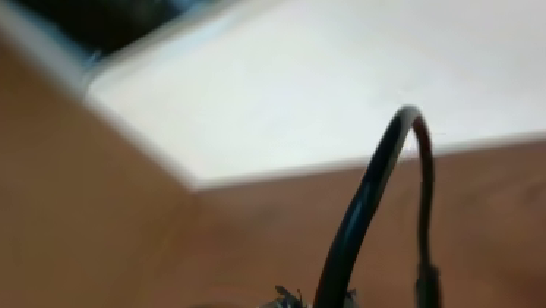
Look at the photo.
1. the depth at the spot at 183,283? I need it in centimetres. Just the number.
100.4
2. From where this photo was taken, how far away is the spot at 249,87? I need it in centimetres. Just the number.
81.0
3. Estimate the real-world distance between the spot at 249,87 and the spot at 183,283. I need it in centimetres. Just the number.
45.5
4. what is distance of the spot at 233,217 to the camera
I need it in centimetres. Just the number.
104.0
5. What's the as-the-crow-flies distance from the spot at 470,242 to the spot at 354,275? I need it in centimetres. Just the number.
18.5
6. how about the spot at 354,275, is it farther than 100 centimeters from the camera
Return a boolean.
False
